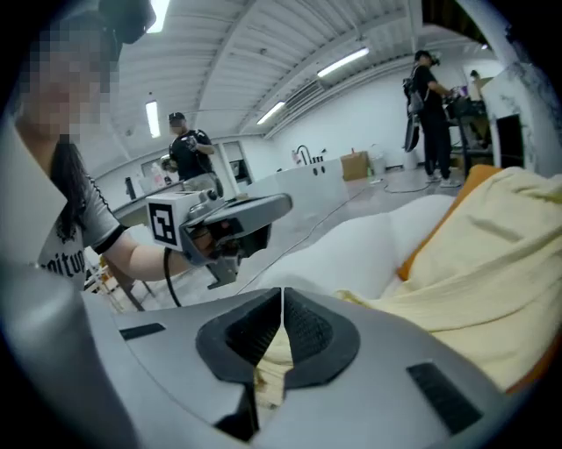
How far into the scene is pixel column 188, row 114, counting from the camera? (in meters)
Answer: 2.16 meters
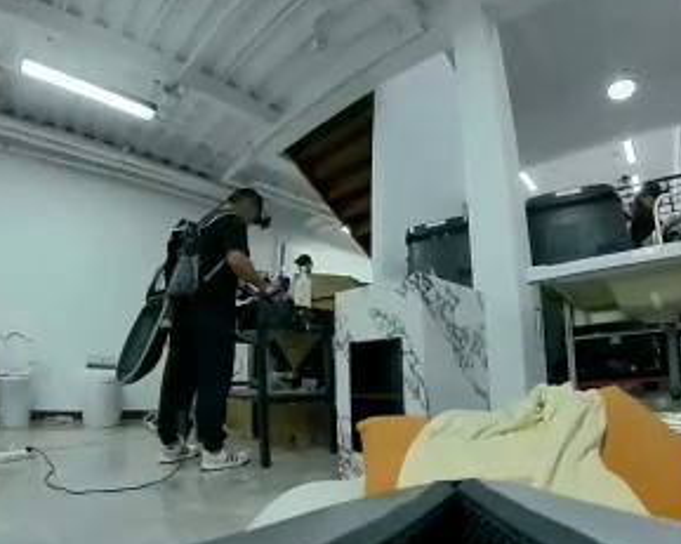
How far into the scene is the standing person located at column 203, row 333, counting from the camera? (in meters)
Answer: 1.77 meters
